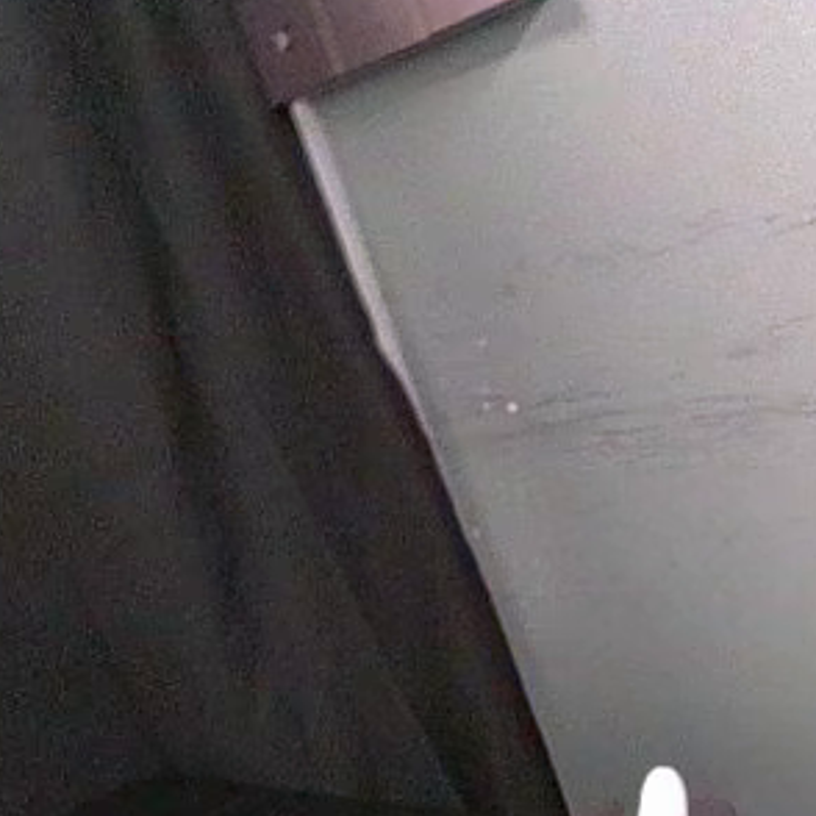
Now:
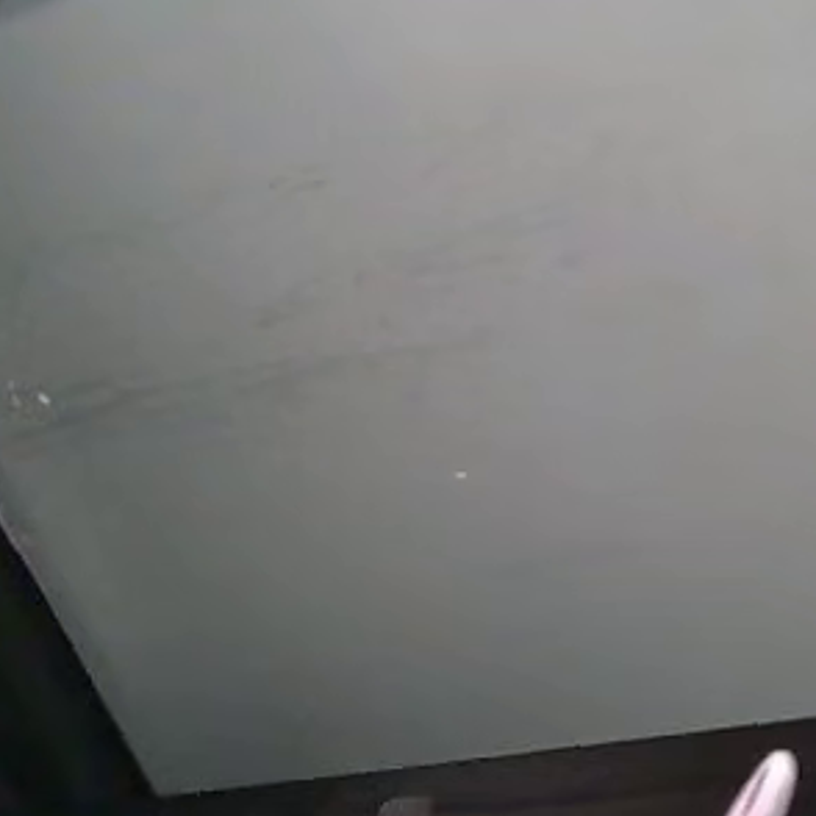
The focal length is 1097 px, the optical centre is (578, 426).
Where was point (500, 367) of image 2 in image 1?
out of view
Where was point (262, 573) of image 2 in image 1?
[696, 601]
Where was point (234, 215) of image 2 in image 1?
[722, 247]
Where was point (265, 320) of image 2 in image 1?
[737, 354]
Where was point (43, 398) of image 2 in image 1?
[511, 406]
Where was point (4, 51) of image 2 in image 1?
[522, 80]
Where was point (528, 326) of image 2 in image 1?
out of view
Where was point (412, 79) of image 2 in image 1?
out of view
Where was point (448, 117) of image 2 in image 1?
out of view
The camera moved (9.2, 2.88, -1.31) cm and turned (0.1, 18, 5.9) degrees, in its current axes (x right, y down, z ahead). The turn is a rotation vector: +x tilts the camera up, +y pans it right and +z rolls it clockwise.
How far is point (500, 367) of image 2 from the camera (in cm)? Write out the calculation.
Same point in image 1: out of view, so can't triangulate
Estimated depth ≈ 80.5 cm
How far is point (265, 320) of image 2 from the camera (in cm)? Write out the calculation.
Same point in image 1: (737, 354)
Lens distortion: small
Without the rotation = (737, 354) rotated by (-0.1, -18, -5.9) degrees = (382, 357)
Parallax in x = 382 - 265 = 117 px
Pixels from centre = 382 - 578 = -196 px
Depth = (focal length * move right - pixels from centre * move ahead) / parallax = (1097 * 9.2 - (-196) * (-1.31)) / 117 = (10092.4 - 256.76) / 117 = 9835.64 / 117 = 84.1 cm
